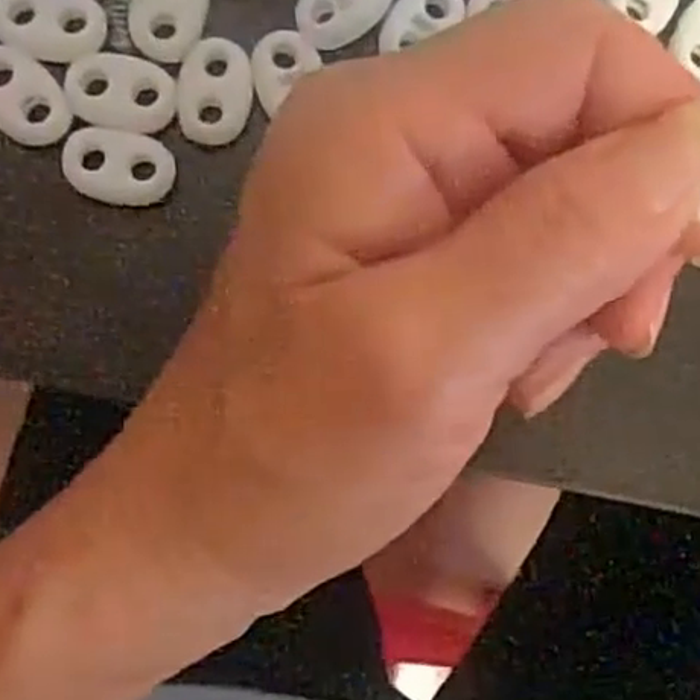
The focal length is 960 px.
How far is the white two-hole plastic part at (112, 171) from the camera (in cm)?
20.1
